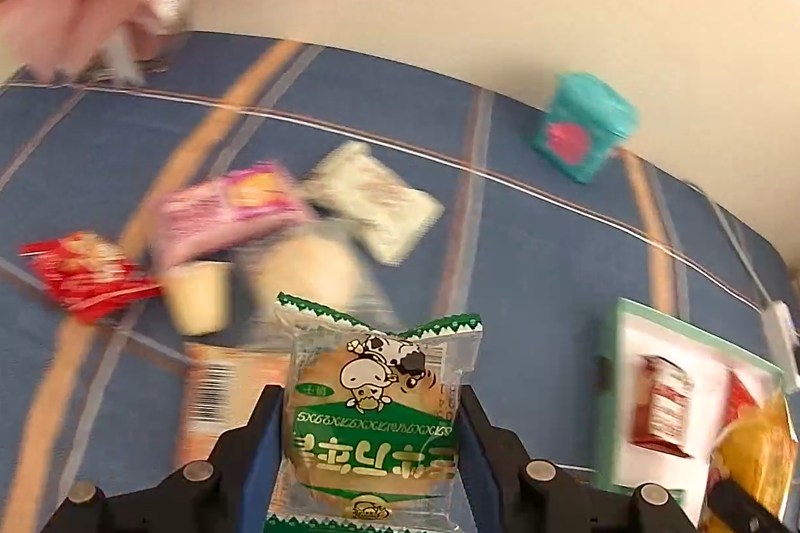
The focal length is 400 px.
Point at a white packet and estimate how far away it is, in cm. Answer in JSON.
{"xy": [376, 200], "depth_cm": 27.9}
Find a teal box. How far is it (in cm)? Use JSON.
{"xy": [585, 129], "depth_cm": 30.8}
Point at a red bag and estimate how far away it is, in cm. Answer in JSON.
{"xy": [89, 275], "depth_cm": 19.4}
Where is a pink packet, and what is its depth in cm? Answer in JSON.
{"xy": [229, 210], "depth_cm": 23.8}
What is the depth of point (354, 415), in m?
0.10
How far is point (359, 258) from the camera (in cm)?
27.5
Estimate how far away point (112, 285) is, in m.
0.20
